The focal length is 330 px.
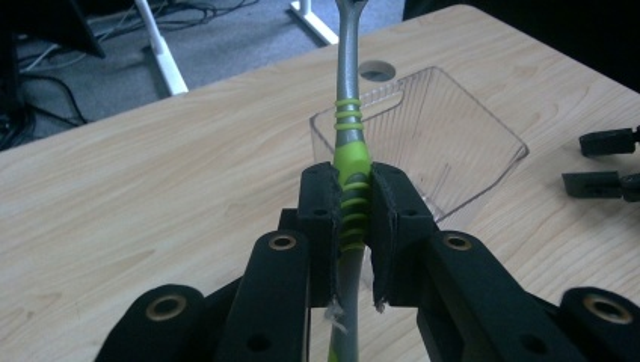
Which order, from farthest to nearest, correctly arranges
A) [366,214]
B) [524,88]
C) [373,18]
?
1. [373,18]
2. [524,88]
3. [366,214]

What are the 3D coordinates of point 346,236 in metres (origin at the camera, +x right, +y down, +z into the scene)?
(0.008, 0.017, 0.104)

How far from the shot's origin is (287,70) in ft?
1.407

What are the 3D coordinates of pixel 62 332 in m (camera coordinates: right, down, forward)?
(-0.187, 0.110, 0.236)

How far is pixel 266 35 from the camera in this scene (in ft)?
5.232

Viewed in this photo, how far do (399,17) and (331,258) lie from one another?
187.0 cm

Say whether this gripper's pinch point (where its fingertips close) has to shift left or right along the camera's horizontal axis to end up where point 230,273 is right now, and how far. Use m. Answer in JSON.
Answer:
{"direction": "left", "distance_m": 0.082}

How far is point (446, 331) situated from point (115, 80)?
168.7 cm

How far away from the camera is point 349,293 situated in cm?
10.6

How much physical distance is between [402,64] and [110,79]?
144.0cm

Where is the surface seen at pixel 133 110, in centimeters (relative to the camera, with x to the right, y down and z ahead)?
(-21.9, -8.3, 38.2)

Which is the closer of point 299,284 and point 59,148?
point 299,284

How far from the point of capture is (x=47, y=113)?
1248 millimetres

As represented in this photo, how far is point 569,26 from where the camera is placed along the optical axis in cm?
106.7

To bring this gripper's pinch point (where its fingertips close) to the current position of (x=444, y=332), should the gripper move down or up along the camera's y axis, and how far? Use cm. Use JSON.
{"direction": "down", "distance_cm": 2.5}

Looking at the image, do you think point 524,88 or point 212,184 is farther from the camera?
point 524,88

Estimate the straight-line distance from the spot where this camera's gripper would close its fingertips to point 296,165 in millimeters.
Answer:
222

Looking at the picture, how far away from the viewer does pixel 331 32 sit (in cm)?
152.6

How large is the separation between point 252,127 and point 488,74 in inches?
12.18

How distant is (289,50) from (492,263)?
62.53 inches

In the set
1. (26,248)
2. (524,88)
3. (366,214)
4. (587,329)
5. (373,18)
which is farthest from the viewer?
(373,18)

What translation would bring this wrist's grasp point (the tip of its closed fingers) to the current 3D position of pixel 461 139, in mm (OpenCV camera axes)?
(96, -39, 131)

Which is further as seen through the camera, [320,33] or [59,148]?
[320,33]

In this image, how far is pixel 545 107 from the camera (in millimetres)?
384

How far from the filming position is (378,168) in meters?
0.105

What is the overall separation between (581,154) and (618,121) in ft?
0.269

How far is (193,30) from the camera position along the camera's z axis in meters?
1.621
